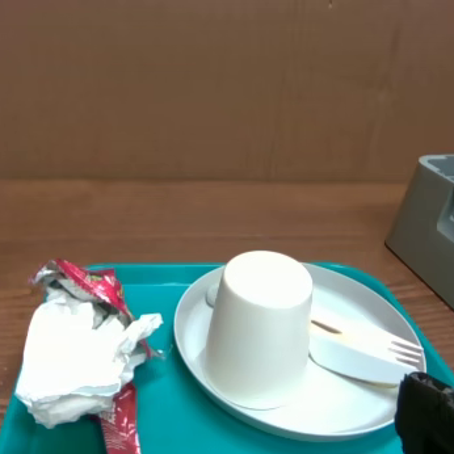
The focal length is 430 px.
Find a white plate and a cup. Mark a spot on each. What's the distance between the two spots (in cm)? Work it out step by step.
White plate: pixel (340, 408), depth ≈ 28.2 cm
Cup: pixel (257, 333), depth ≈ 25.5 cm
Offset in the image plane ≈ 8.2 cm
Depth offset = 28.2 - 25.5 = 2.7 cm
Straight-line distance = √(offset in the image plane² + depth offset²) = √(8.2² + 2.7²) = 8.6 cm
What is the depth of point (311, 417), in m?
0.276
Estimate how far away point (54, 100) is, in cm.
55.2
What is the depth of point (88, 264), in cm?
42.6
